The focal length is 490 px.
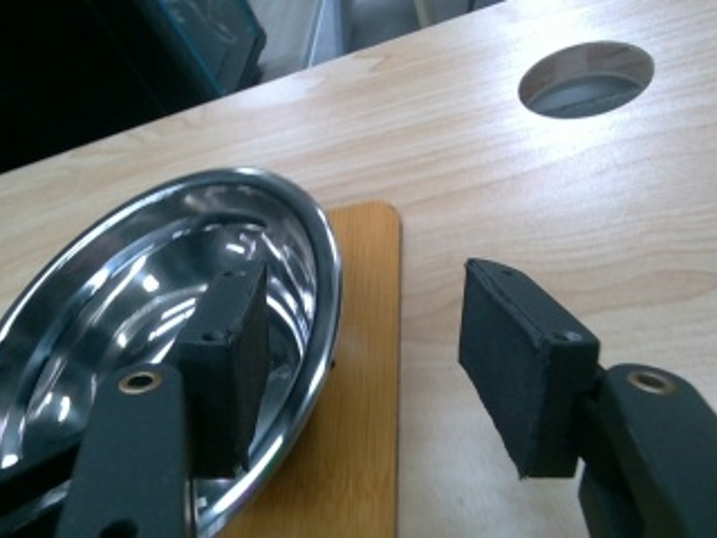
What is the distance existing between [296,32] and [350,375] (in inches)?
74.54

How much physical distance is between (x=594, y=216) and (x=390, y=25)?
5.317 feet

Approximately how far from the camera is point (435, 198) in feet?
0.654

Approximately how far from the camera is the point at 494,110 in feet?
0.716

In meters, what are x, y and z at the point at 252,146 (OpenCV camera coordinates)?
(-0.061, -0.069, 0.273)

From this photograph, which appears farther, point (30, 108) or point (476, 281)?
point (30, 108)

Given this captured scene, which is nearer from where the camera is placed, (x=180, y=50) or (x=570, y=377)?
(x=570, y=377)

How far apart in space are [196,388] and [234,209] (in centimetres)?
11.6

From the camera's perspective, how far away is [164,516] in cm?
4.7

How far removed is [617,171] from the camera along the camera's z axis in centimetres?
17.7

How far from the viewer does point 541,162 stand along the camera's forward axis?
19.1 centimetres

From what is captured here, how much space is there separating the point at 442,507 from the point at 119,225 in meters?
0.150

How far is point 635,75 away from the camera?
8.19 inches

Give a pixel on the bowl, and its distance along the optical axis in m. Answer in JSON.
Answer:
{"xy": [131, 326], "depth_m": 0.189}

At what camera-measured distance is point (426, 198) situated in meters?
0.201

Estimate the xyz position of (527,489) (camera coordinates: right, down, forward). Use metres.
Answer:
(0.043, 0.057, 0.128)

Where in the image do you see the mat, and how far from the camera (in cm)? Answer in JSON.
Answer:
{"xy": [361, 379], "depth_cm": 15.8}

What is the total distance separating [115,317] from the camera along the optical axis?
18.9 centimetres

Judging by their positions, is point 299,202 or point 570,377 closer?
point 570,377
